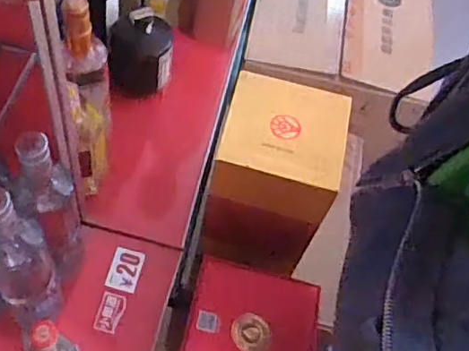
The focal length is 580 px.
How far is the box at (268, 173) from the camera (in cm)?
75.9
